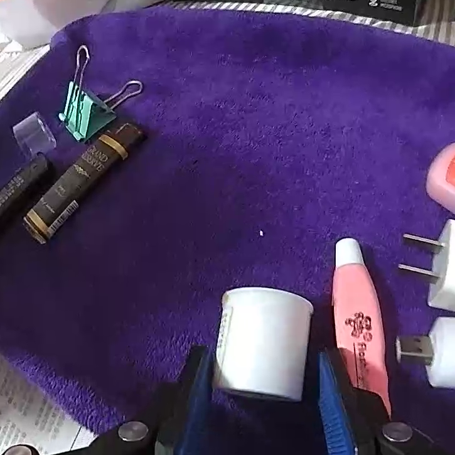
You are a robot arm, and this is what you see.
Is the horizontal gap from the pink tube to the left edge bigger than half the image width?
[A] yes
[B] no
[A]
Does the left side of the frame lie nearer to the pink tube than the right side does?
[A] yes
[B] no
[B]
